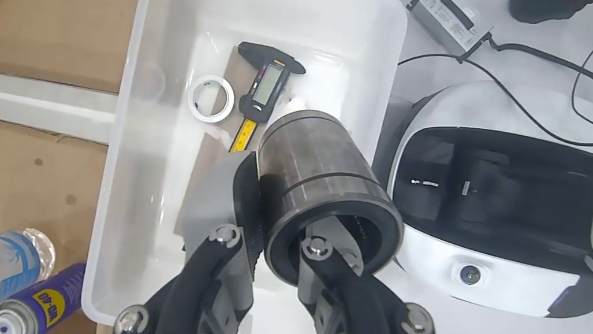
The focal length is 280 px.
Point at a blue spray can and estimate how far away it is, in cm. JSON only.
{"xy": [32, 312], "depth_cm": 21.9}
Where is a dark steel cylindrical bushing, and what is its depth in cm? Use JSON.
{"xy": [314, 174], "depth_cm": 10.7}
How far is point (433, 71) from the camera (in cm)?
96.5
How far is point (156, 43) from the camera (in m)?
0.22
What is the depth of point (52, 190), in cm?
30.6
